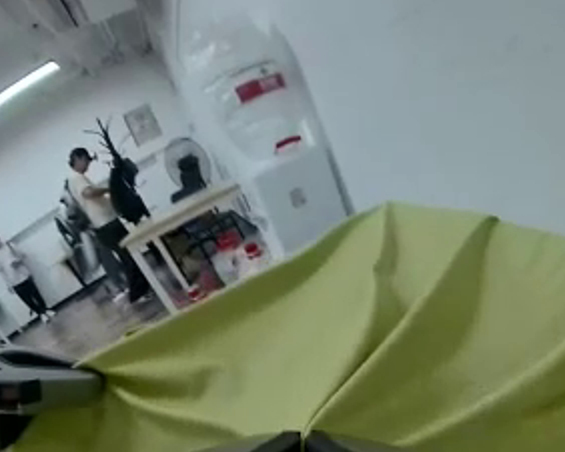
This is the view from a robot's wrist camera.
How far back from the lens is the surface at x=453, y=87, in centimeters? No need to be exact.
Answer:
48 cm
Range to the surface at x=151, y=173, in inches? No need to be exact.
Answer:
179 in
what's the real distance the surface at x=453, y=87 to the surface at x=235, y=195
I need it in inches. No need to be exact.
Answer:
59 in
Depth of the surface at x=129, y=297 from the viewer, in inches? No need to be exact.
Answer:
124 in
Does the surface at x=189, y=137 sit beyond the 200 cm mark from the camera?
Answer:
yes
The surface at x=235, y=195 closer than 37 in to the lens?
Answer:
no
